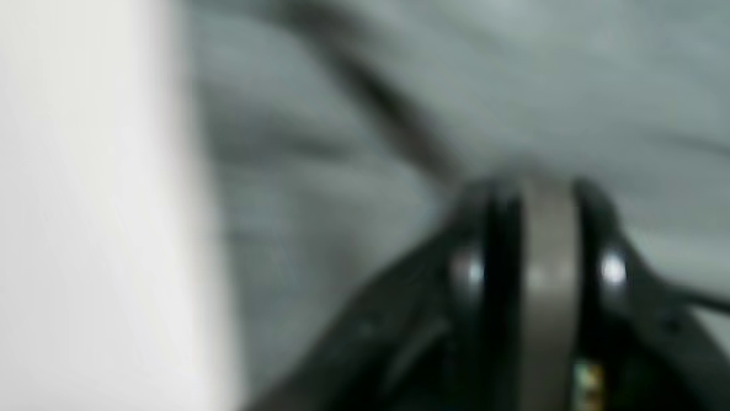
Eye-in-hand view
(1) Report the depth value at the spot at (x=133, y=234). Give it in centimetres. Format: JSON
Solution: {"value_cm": 14.2}
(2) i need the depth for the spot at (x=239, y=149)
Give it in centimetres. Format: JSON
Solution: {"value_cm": 14.6}
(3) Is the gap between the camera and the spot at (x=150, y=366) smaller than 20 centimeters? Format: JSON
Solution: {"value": true}
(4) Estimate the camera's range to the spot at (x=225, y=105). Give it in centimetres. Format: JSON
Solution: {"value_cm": 14.4}
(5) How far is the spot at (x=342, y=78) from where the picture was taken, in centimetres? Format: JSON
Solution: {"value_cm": 14.1}
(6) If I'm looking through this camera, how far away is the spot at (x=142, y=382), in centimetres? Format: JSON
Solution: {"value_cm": 14.4}
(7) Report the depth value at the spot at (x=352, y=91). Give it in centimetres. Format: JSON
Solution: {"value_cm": 14.1}
